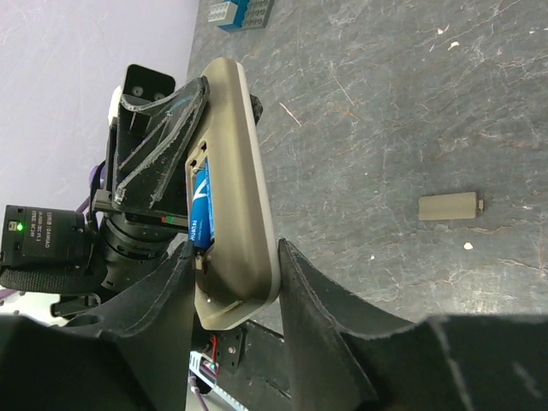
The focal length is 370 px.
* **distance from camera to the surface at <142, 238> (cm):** 25.6
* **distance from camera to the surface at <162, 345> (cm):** 7.7
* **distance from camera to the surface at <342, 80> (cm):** 49.0
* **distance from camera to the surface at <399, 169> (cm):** 41.2
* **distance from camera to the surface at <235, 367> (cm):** 54.5
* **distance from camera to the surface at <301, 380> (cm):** 9.2
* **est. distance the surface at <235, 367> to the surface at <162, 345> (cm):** 51.5
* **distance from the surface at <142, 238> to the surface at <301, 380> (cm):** 19.3
